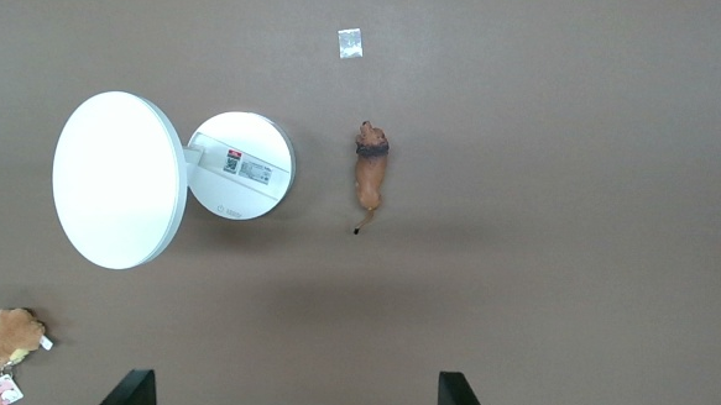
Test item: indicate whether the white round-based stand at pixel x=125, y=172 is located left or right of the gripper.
Left, no doubt.
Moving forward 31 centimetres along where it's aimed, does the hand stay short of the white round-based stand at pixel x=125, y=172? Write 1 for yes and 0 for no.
0
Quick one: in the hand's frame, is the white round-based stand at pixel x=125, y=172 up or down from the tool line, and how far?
The gripper should go 6.8 centimetres up.
